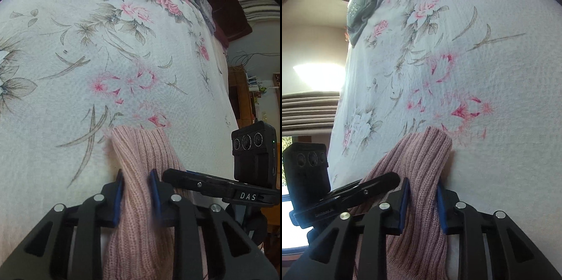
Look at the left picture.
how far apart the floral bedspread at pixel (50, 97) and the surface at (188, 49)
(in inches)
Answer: About 14.9 inches
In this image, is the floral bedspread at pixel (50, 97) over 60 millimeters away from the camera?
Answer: Yep
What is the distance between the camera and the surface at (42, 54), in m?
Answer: About 0.090 meters
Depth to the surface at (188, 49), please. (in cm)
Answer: About 30.2 centimeters
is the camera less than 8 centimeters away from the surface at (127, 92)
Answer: Nope
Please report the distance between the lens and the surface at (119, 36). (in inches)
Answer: About 6.8 inches
